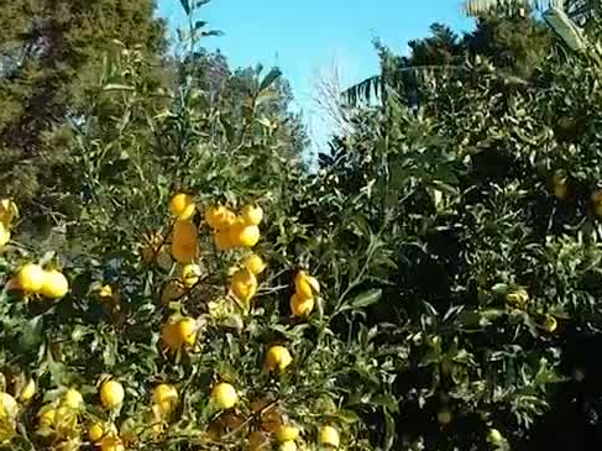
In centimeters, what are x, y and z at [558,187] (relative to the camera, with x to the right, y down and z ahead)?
(89, -13, 444)

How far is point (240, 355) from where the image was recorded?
3.36m

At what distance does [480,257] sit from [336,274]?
2.30 ft

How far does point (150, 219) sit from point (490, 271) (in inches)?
51.2

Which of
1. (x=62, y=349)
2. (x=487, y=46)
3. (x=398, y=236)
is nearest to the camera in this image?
(x=62, y=349)

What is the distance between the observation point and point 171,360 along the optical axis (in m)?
3.30

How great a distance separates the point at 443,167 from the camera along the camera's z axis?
3.86 m

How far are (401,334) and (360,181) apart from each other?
1.77 feet

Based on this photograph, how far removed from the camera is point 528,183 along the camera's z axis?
452 centimetres

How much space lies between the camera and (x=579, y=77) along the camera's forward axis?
4.71 m

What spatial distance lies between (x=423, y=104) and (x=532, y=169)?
1.56 feet

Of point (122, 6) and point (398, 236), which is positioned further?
point (122, 6)

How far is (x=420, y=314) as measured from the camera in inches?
162

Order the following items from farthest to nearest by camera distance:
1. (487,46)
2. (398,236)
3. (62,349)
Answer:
(487,46) > (398,236) > (62,349)

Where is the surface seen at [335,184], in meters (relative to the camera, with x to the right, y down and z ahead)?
(0.11, -0.13, 4.22)

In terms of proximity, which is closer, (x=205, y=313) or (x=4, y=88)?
(x=205, y=313)

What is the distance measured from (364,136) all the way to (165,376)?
1387mm

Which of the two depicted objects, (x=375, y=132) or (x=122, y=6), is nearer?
(x=375, y=132)

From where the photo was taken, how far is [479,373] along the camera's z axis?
13.7 feet

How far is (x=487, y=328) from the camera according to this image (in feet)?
14.0

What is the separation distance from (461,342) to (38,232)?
144 cm

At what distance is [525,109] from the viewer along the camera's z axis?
4707 mm

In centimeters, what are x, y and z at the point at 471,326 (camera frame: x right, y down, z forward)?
(53, 32, 398)
